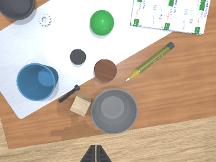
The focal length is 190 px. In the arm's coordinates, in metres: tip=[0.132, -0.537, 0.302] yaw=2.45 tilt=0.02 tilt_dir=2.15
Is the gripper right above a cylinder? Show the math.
Cylinder: at (105, 70)
Going straight down, the gripper lands at: (93, 84)
Error right in the image: about 0.028 m
Error up in the image: about 0.040 m
Image right, in the arm's axes = (cos(yaw), sin(yaw)) = (cos(2.45), sin(2.45)) = (-0.770, 0.638)
Image up, in the arm's axes = (-sin(yaw), cos(yaw)) = (-0.638, -0.770)
Move = error right * image right + error up * image up = 0.028 * (-0.770, 0.638) + 0.040 * (-0.638, -0.770) = (-0.047, -0.013) m
Target = tip + move = (0.132, -0.537) + (-0.047, -0.013) = (0.085, -0.550) m
Length of the move = sqrt((-0.047)^2 + (-0.013)^2) = 0.049 m
Lined up (within 0.02 m)? 0.049 >= 0.02, so no
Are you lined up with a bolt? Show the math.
Bolt: at (69, 93)
Going straight down, the gripper lands at: (93, 84)
Error right in the image: about -0.059 m
Error up in the image: about -0.021 m
Image right, in the arm's axes = (cos(yaw), sin(yaw)) = (cos(2.45), sin(2.45)) = (-0.770, 0.638)
Image up, in the arm's axes = (-sin(yaw), cos(yaw)) = (-0.638, -0.770)
Move = error right * image right + error up * image up = -0.059 * (-0.770, 0.638) + (-0.021) * (-0.638, -0.770) = (0.059, -0.021) m
Target = tip + move = (0.132, -0.537) + (0.059, -0.021) = (0.191, -0.558) m
Length of the move = sqrt(0.059^2 + (-0.021)^2) = 0.063 m
Lined up (within 0.02 m)? 0.063 >= 0.02, so no
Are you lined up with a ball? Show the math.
Ball: at (102, 23)
Going straight down, the gripper lands at: (93, 84)
Error right in the image: about 0.019 m
Error up in the image: about 0.143 m
Image right, in the arm's axes = (cos(yaw), sin(yaw)) = (cos(2.45), sin(2.45)) = (-0.770, 0.638)
Image up, in the arm's axes = (-sin(yaw), cos(yaw)) = (-0.638, -0.770)
Move = error right * image right + error up * image up = 0.019 * (-0.770, 0.638) + 0.143 * (-0.638, -0.770) = (-0.106, -0.098) m
Target = tip + move = (0.132, -0.537) + (-0.106, -0.098) = (0.026, -0.635) m
Length of the move = sqrt((-0.106)^2 + (-0.098)^2) = 0.144 m
Lined up (within 0.02 m)? 0.144 >= 0.02, so no
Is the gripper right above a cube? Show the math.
Cube: at (81, 104)
Going straight down, the gripper lands at: (93, 84)
Error right in the image: about -0.029 m
Error up in the image: about -0.045 m
Image right, in the arm's axes = (cos(yaw), sin(yaw)) = (cos(2.45), sin(2.45)) = (-0.770, 0.638)
Image up, in the arm's axes = (-sin(yaw), cos(yaw)) = (-0.638, -0.770)
Move = error right * image right + error up * image up = -0.029 * (-0.770, 0.638) + (-0.045) * (-0.638, -0.770) = (0.051, 0.016) m
Target = tip + move = (0.132, -0.537) + (0.051, 0.016) = (0.183, -0.521) m
Length of the move = sqrt(0.051^2 + 0.016^2) = 0.053 m
Lined up (within 0.02 m)? 0.053 >= 0.02, so no
